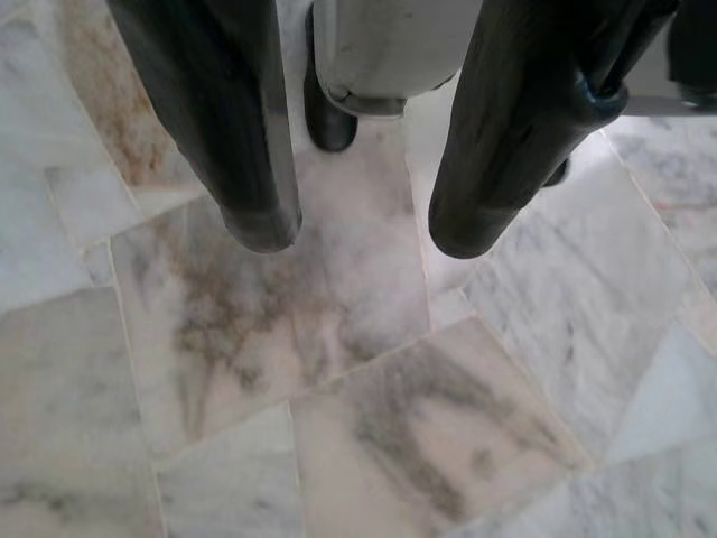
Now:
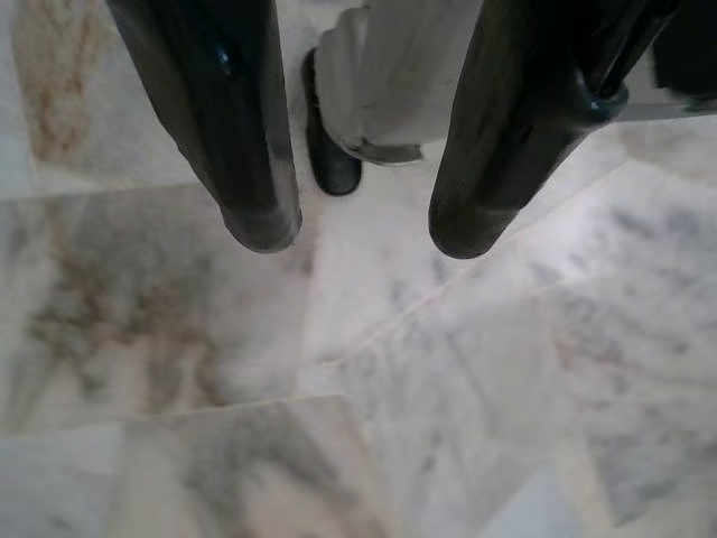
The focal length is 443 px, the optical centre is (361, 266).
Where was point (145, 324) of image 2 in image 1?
[278, 307]
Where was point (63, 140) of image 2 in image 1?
[148, 159]
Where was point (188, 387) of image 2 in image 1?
[335, 351]
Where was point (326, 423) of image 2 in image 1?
[468, 345]
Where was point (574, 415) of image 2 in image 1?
[689, 268]
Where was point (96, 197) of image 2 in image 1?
[196, 204]
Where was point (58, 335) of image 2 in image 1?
[204, 342]
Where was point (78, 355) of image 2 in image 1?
[228, 354]
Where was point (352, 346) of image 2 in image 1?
[471, 268]
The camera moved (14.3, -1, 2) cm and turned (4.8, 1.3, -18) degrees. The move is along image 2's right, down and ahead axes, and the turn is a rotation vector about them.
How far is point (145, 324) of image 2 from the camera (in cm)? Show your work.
In image 1: (278, 307)
Lens distortion: small
Without the rotation = (278, 307) rotated by (-4.8, -1.3, 18) degrees = (252, 315)
Disparity in x = 252 - 145 = 107 px
Pixels from centre = 252 - 361 = -109 px
Depth = (focal length * move right - pixels from centre * move ahead) / disparity = (443 * 14.3 - (-109) * 2) / 107 = (6334.9 - (-218)) / 107 = 6552.9 / 107 = 61.2 cm
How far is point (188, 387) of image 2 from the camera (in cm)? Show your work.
In image 1: (335, 351)
Lens distortion: small
Without the rotation = (335, 351) rotated by (-4.8, -1.3, 18) degrees = (293, 376)
Disparity in x = 293 - 188 = 105 px
Pixels from centre = 293 - 361 = -68 px
Depth = (focal length * move right - pixels from centre * move ahead) / disparity = (443 * 14.3 - (-68) * 2) / 105 = (6334.9 - (-136)) / 105 = 6470.9 / 105 = 61.6 cm
